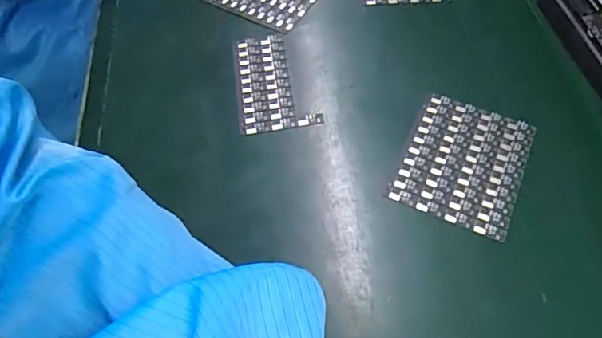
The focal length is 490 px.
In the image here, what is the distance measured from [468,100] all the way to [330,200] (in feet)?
0.45

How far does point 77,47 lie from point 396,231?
55.4cm

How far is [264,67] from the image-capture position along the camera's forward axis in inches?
15.96

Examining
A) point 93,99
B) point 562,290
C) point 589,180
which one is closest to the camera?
point 562,290

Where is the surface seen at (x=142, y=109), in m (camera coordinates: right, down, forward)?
(-0.129, -0.049, 0.406)

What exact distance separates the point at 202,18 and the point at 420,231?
27.5cm

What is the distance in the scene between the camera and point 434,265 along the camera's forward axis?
31.1cm

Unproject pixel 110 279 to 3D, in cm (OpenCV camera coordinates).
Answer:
(-9.5, 5.5, 25.8)

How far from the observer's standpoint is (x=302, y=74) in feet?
1.30

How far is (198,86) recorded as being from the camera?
40.9cm

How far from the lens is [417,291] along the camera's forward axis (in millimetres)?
305

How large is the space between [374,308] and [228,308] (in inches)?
4.09

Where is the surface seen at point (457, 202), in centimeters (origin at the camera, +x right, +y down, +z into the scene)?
(10.7, 2.3, 33.0)

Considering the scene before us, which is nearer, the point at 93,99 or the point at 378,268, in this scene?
the point at 378,268

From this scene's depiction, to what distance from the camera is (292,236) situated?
1.093ft

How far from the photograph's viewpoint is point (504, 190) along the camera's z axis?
0.33m

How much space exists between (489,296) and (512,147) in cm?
11.2

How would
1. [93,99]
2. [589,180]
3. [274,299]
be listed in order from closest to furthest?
[274,299]
[589,180]
[93,99]

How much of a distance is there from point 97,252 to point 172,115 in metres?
0.17

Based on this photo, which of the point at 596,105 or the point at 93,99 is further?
the point at 93,99

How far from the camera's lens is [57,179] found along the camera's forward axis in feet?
0.92

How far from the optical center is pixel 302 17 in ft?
1.43

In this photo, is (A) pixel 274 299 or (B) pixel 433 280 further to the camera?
(B) pixel 433 280
